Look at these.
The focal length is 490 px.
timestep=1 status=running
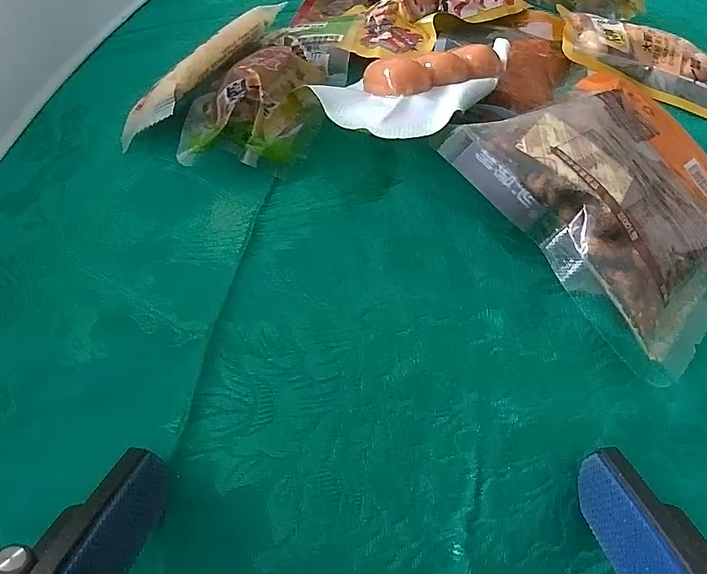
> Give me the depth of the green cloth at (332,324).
137 mm
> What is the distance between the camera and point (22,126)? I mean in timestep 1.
220 mm
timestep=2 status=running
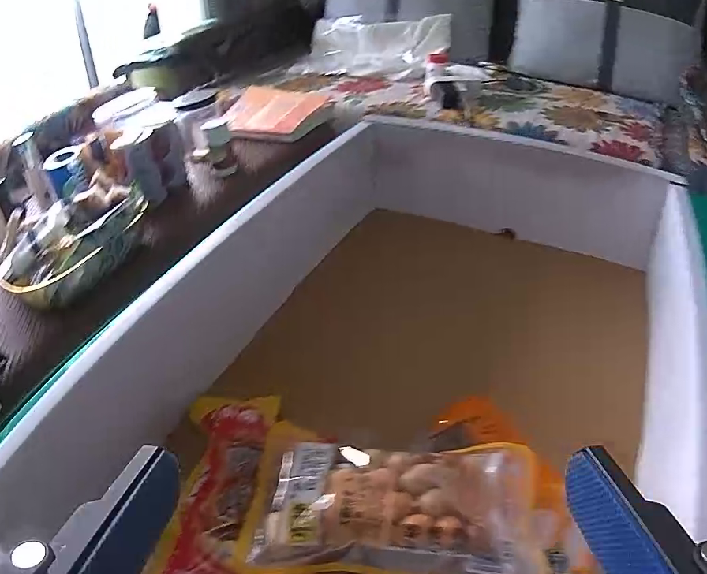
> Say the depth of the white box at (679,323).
245 mm
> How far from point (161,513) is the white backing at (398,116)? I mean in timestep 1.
136 mm
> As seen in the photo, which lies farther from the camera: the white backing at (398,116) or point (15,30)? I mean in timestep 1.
Point (15,30)
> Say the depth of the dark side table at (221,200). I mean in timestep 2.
696 mm
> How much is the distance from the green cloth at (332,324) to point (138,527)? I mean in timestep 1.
75 mm
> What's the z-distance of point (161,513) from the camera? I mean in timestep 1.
103 mm
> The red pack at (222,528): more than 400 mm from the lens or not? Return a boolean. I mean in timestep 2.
False
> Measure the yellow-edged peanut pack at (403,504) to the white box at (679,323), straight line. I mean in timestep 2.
194 mm
